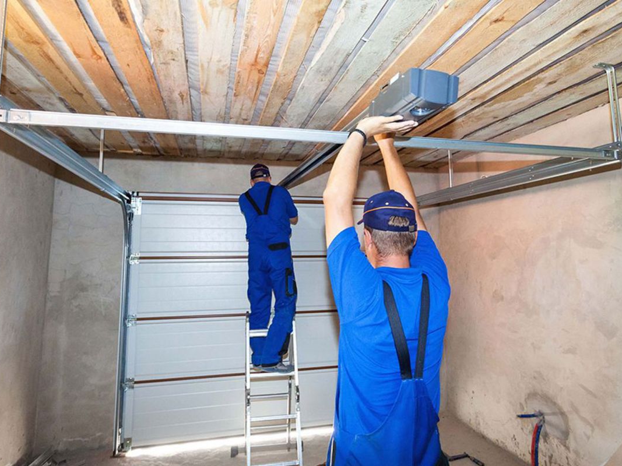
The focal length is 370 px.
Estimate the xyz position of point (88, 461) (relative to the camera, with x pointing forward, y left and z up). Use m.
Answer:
(3.71, 2.20, -2.27)

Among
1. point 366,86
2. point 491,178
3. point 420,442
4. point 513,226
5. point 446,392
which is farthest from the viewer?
point 446,392

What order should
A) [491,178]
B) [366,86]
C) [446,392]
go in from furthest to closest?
[446,392] > [491,178] > [366,86]

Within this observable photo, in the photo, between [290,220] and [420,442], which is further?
[290,220]

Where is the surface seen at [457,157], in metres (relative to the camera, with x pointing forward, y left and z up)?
(4.36, -1.73, 0.89)

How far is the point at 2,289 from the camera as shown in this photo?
10.0ft

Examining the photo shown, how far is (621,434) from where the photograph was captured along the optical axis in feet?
8.68

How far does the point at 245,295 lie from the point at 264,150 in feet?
5.36

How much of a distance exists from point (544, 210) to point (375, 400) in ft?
9.33

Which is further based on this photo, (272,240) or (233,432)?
(233,432)

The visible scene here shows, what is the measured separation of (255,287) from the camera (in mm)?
3554

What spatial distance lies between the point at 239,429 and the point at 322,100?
3.57 metres

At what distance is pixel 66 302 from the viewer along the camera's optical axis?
3937mm

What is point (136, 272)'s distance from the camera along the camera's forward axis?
4.05 meters

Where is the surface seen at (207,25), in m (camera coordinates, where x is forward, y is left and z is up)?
(1.79, 0.49, 0.99)

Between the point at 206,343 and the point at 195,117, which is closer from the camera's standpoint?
the point at 195,117

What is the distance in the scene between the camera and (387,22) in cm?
176

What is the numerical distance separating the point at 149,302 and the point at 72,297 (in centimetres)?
78

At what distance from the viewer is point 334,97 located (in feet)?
8.56

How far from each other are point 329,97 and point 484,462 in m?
3.64

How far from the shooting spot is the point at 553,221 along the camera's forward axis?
3249 millimetres

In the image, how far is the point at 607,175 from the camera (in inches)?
110

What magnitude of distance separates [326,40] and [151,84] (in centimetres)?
124
